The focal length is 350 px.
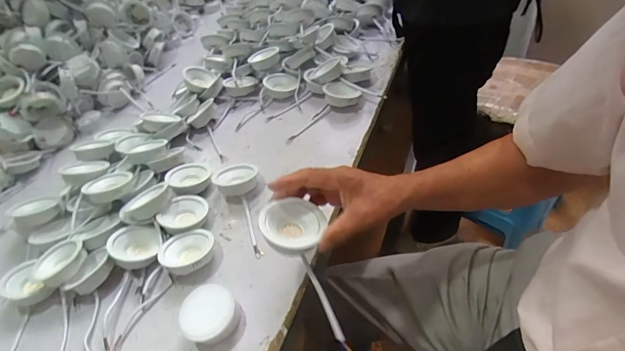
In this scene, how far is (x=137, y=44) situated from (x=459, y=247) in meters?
0.895

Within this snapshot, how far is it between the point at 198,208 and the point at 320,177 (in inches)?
9.72

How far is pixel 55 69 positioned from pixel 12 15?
185 millimetres

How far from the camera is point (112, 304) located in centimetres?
44.9

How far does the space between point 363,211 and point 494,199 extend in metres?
0.157

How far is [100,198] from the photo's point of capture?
0.516 meters

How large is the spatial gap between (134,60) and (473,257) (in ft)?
2.925

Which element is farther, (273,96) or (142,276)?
(273,96)

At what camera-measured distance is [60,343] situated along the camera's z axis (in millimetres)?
425

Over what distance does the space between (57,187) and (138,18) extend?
494 millimetres

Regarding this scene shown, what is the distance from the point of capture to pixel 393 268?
53.8 cm

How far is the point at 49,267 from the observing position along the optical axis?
463 millimetres

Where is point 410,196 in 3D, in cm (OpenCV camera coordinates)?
(10.6, 2.3, 37.6)

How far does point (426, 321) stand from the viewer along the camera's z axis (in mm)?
476

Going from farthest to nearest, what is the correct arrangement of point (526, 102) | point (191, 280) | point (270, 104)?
point (270, 104) → point (191, 280) → point (526, 102)

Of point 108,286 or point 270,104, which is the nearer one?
point 108,286

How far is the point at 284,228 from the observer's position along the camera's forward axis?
38.2 cm

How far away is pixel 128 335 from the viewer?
42.0cm

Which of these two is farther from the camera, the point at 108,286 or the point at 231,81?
the point at 231,81

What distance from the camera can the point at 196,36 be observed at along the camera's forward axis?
41.73 inches

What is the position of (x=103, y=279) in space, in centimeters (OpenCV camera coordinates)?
(-27.6, 13.7, 46.1)

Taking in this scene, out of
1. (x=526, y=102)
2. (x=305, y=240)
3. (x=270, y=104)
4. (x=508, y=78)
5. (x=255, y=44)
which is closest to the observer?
(x=305, y=240)

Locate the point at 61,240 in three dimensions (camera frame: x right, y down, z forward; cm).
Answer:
(-36.6, 9.5, 50.7)
